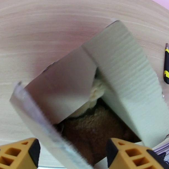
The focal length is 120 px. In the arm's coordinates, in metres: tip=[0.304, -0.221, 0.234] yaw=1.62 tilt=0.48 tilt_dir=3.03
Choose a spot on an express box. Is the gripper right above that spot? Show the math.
Express box: at (126, 72)
Spot straight below the gripper: (65, 104)
Offset right in the image ≈ 0.079 m
Offset up in the image ≈ 0.068 m
Image right, in the arm's axes = (cos(yaw), sin(yaw)) = (cos(1.62), sin(1.62)) = (-0.049, 0.999)
Image up, in the arm's axes = (-sin(yaw), cos(yaw)) = (-0.999, -0.049)
Move = offset right × image right + offset up × image up = 0.079 × (-0.049, 0.999) + 0.068 × (-0.999, -0.049) = (-0.072, 0.076) m
Target = tip + move = (0.304, -0.221) + (-0.072, 0.076) = (0.232, -0.145) m
Distance to move = √((-0.072)² + 0.076²) = 0.105 m
Lined up (within 0.02 m)? 0.105 ≥ 0.02, so no
